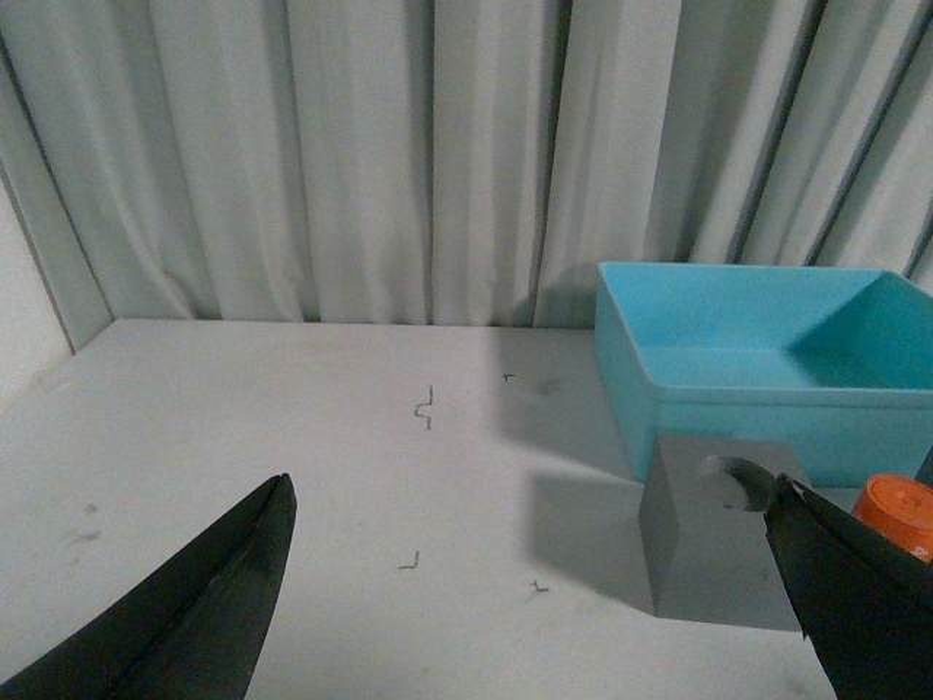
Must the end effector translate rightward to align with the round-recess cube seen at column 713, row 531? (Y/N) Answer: Y
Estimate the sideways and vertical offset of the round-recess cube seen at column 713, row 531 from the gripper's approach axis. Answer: It's 13.1 centimeters to the right and 18.0 centimeters down in the gripper's frame.
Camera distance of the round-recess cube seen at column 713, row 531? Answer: 32.8 centimeters, roughly.
